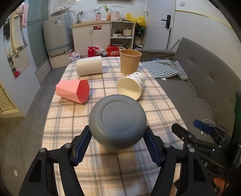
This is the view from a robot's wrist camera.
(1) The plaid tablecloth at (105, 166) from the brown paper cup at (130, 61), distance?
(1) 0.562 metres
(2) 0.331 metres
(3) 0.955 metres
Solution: 2
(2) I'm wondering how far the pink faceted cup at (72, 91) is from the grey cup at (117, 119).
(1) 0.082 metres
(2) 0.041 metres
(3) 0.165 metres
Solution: 3
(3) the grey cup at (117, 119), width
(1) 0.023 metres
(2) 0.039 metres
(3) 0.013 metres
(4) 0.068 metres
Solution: 4
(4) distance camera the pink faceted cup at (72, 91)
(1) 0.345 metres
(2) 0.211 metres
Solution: 2
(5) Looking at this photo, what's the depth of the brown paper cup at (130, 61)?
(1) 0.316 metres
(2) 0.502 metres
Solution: 1
